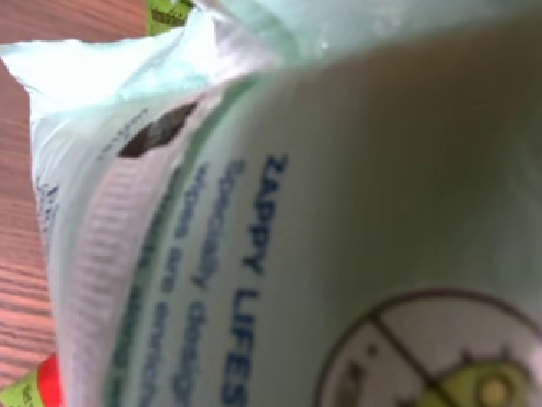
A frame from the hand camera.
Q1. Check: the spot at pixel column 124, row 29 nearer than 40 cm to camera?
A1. yes

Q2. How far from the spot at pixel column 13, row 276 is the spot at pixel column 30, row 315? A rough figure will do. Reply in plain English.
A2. Approximately 2 cm.

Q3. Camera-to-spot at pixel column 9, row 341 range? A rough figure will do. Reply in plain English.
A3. That's 23 cm.

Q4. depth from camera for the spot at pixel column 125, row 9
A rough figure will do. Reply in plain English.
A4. Around 22 cm.

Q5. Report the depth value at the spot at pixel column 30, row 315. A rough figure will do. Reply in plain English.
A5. Depth: 23 cm.

